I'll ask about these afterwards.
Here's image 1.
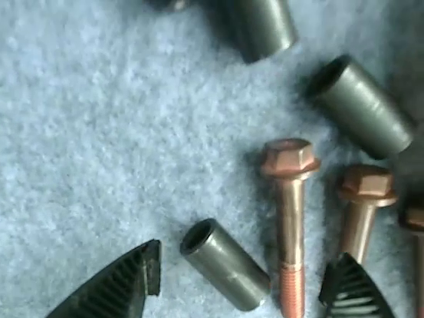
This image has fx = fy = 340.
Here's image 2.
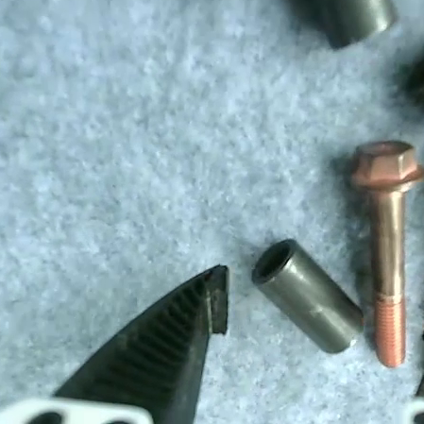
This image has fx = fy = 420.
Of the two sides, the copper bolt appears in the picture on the right.
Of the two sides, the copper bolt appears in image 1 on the right.
